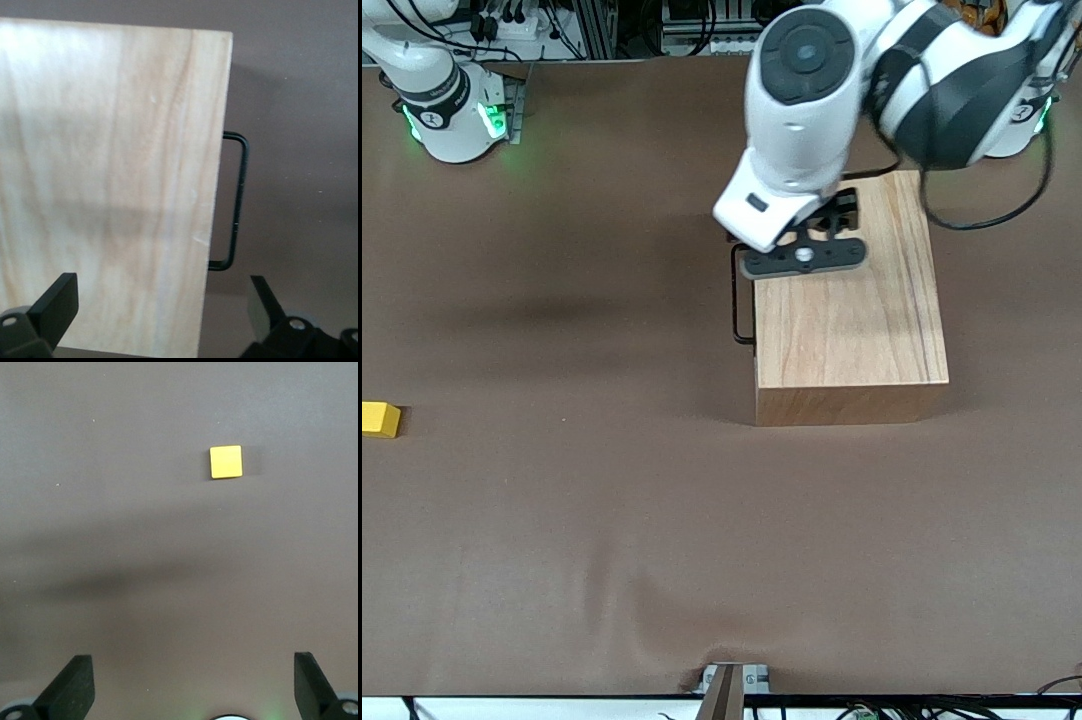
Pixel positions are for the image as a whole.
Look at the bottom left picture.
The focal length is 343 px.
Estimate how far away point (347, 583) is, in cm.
64.7
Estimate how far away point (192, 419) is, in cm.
58.7
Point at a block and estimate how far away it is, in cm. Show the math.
Position in the image: (226, 461)
Opposite edges: (225, 446), (227, 478)
Apparent size = √((227 − 225)² + (478 − 446)²) = 32 px
Actual size ≈ 5.2 cm
Distance from the camera = focal length × actual size / apparent size = 343 × 5.2 / 32 = 55.7 cm
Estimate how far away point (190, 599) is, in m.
0.665
